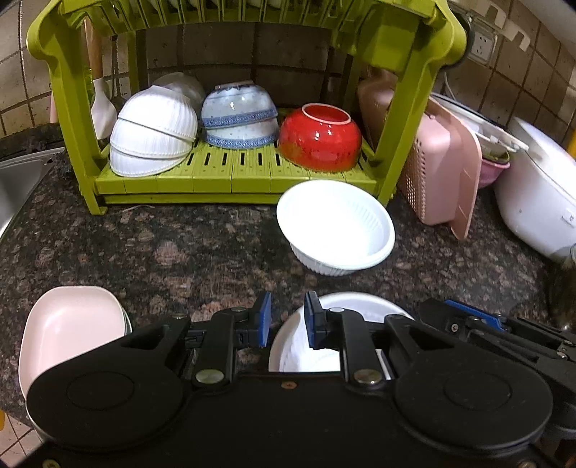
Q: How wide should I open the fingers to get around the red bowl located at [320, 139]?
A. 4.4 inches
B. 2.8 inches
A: A.
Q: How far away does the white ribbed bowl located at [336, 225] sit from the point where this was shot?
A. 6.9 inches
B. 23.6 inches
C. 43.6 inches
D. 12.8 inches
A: D.
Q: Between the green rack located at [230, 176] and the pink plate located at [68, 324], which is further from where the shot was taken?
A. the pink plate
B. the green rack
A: B.
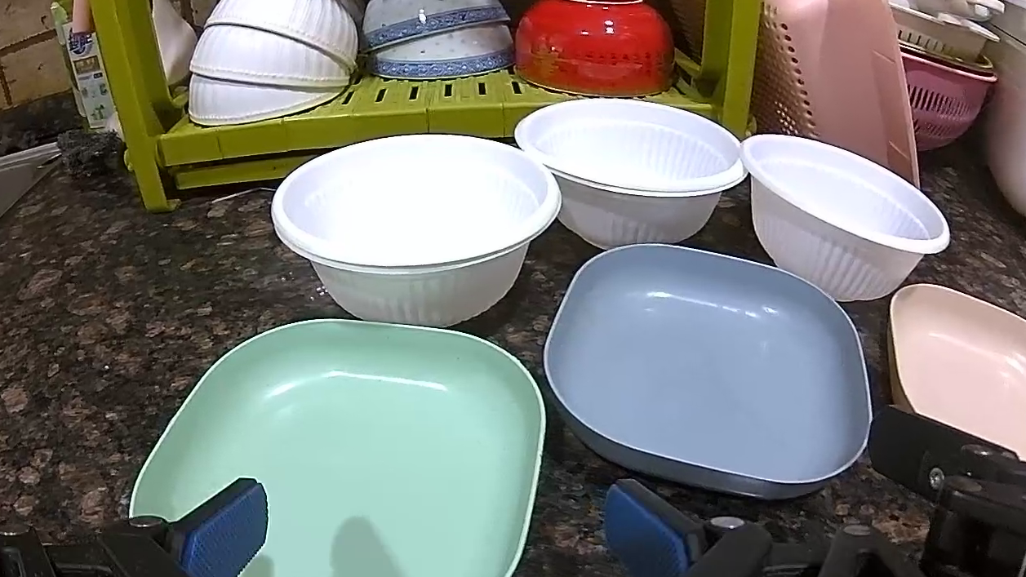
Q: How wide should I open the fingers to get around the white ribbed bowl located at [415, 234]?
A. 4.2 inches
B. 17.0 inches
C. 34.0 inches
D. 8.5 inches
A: A.
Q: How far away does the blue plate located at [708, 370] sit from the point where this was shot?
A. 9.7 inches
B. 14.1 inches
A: A.
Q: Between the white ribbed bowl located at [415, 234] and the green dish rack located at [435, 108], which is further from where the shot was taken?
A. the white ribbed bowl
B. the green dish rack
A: B.
